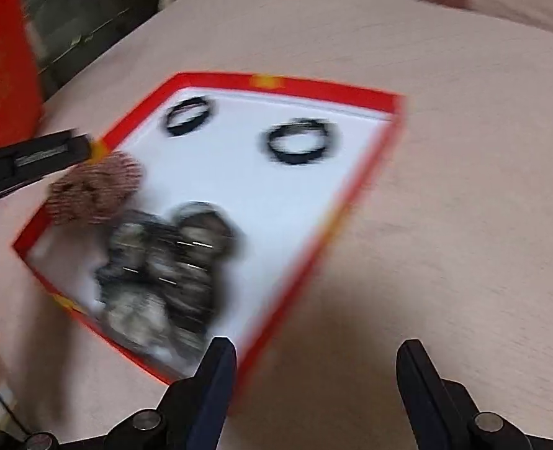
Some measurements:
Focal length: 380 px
Q: Say the depth of the black sheer scrunchie at (167, 266).
(A) 6 cm
(B) 11 cm
(C) 19 cm
A: C
Q: Say the depth of pixel (547, 363).
(A) 23 cm
(B) 15 cm
A: B
Q: Say the depth of the plaid scrunchie at (98, 189).
(A) 159 cm
(B) 29 cm
(C) 51 cm
(D) 90 cm
A: B
Q: Say the depth of the red-rimmed white tray at (322, 89).
(A) 32 cm
(B) 47 cm
A: A
